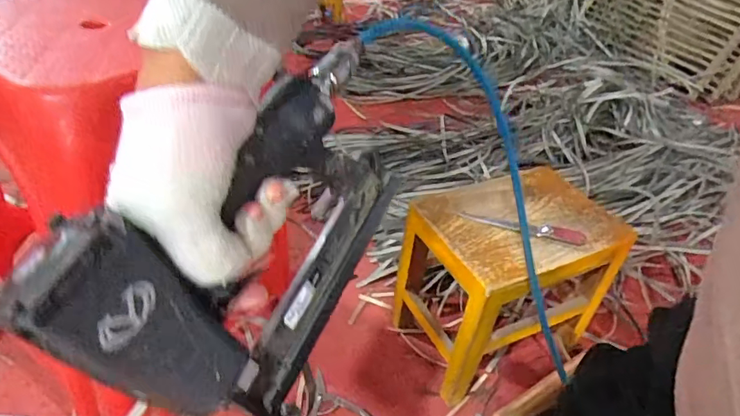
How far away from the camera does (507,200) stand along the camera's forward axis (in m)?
0.800

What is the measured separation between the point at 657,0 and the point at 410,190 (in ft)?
5.515

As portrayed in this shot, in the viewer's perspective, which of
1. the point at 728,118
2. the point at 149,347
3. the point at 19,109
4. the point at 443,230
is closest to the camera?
the point at 149,347

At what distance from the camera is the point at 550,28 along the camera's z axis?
218.4 cm

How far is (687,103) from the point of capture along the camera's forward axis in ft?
6.085

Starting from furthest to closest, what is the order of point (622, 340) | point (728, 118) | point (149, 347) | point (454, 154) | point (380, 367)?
point (728, 118) → point (454, 154) → point (622, 340) → point (380, 367) → point (149, 347)

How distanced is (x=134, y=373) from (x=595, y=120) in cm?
151.9

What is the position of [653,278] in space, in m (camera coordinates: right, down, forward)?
(0.601, 0.150, 1.102)

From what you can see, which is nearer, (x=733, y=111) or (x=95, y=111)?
(x=95, y=111)

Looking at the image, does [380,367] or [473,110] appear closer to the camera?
[380,367]

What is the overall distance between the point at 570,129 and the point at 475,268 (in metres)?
0.916

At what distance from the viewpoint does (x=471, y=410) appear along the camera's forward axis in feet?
2.703

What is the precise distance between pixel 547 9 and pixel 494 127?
1167mm

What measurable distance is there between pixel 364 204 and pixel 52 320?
210 mm

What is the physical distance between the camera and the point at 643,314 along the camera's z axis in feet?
3.328

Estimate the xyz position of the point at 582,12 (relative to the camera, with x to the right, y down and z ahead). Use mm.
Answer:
(919, -848, 2238)

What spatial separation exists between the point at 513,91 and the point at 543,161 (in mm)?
445

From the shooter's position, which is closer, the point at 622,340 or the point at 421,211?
the point at 421,211

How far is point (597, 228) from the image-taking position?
0.764m

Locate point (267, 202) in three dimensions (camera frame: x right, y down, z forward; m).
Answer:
(-0.055, -0.003, 0.272)

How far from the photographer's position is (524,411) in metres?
0.784

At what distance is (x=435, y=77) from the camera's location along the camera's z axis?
70.36 inches

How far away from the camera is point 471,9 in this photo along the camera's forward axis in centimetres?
256.8
